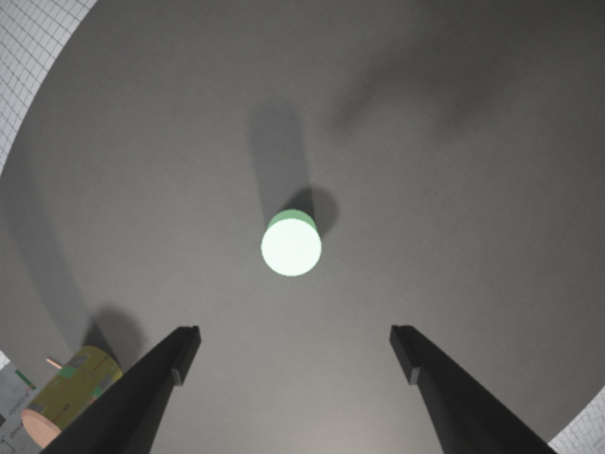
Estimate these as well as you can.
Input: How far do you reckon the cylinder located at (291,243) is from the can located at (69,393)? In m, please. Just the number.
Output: 0.250
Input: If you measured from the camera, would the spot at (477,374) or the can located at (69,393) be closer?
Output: can located at (69,393)
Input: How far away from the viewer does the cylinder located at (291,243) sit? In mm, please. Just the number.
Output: 217
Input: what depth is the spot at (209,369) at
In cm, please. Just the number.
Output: 28.5
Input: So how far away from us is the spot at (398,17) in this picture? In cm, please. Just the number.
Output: 21.7
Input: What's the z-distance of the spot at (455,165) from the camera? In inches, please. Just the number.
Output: 9.7
